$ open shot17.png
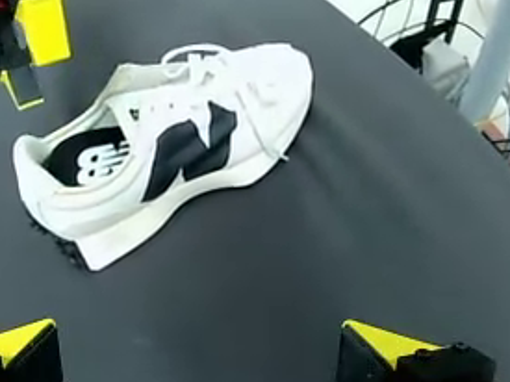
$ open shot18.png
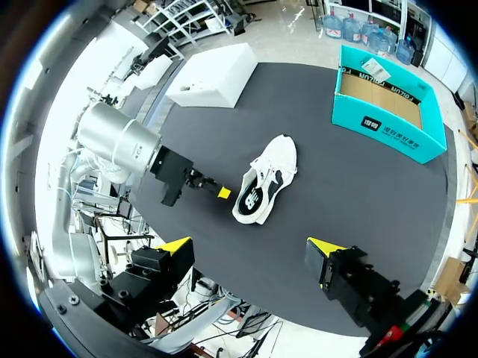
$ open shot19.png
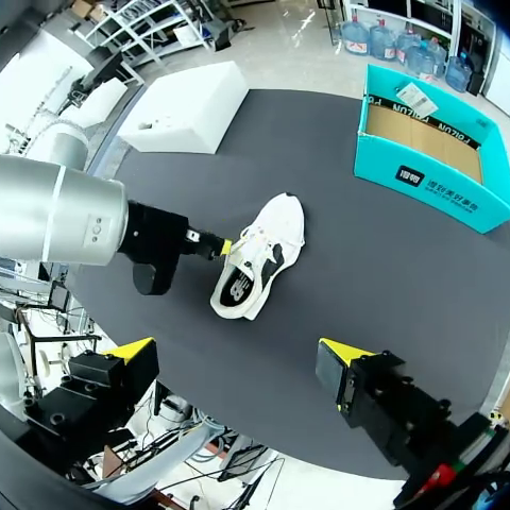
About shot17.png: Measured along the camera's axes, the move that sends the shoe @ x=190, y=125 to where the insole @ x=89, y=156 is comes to 8.0 centimetres to the left, 2.2 centimetres down and 1.1 centimetres forward.
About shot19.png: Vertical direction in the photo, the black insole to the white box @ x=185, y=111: up.
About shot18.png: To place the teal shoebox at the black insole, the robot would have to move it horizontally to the left in the image.
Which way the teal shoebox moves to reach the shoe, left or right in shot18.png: left.
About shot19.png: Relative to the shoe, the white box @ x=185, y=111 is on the left in the image.
